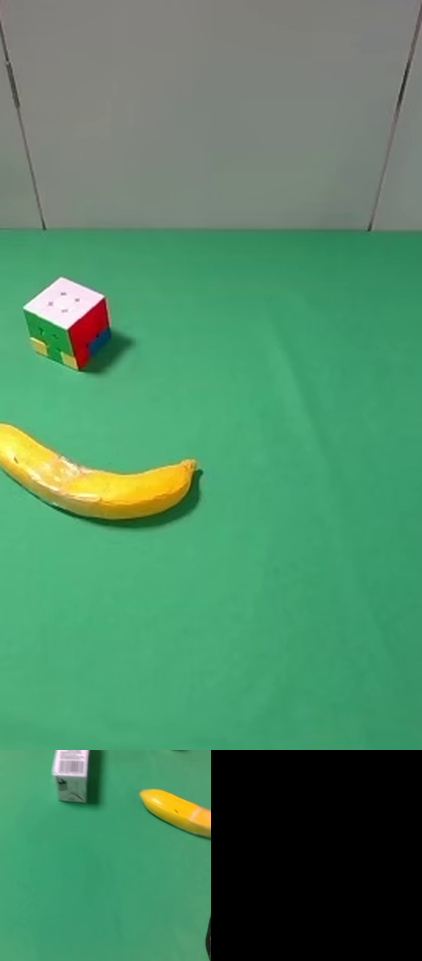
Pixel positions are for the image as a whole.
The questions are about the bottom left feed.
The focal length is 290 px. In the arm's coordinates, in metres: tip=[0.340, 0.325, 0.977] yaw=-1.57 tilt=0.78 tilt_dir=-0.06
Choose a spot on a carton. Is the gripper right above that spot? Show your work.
Carton: at (72, 771)
Spot straight below the gripper: (66, 958)
Error right in the picture ~ 0.006 m
Error up in the picture ~ 0.219 m
Picture right, in the arm's axes = (cos(yaw), sin(yaw)) = (cos(-1.57), sin(-1.57)) = (0.001, -1.000)
Picture up, in the arm's axes = (-sin(yaw), cos(yaw)) = (1.000, 0.001)
Move = error right * picture right + error up * picture up = 0.006 * (0.001, -1.000) + 0.219 * (1.000, 0.001) = (0.219, -0.006) m
Target = tip + move = (0.340, 0.325) + (0.219, -0.006) = (0.559, 0.319) m
Length of the move = sqrt(0.219**2 + (-0.006)**2) = 0.219 m
Lined up (within 0.02 m)? 0.219 >= 0.02, so no
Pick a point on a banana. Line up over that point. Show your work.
Banana: at (185, 814)
Spot straight below the gripper: (66, 958)
Error right in the picture ~ 0.156 m
Error up in the picture ~ 0.176 m
Picture right, in the arm's axes = (cos(yaw), sin(yaw)) = (cos(-1.57), sin(-1.57)) = (0.001, -1.000)
Picture up, in the arm's axes = (-sin(yaw), cos(yaw)) = (1.000, 0.001)
Move = error right * picture right + error up * picture up = 0.156 * (0.001, -1.000) + 0.176 * (1.000, 0.001) = (0.176, -0.156) m
Target = tip + move = (0.340, 0.325) + (0.176, -0.156) = (0.516, 0.169) m
Length of the move = sqrt(0.176**2 + (-0.156)**2) = 0.235 m
Lined up before the move (within 0.02 m)? 0.235 >= 0.02, so no
